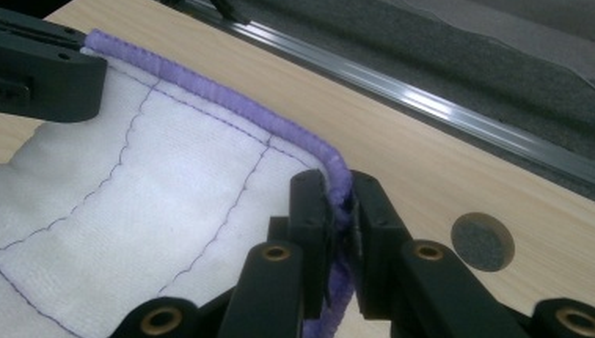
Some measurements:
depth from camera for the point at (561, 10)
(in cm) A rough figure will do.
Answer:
136 cm
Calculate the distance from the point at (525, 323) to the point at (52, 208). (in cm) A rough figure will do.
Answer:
13 cm
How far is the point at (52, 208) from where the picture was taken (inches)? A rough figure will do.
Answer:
4 in
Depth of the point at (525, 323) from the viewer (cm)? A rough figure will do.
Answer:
6 cm
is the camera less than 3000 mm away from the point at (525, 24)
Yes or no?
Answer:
yes
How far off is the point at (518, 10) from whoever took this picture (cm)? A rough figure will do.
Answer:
137 cm
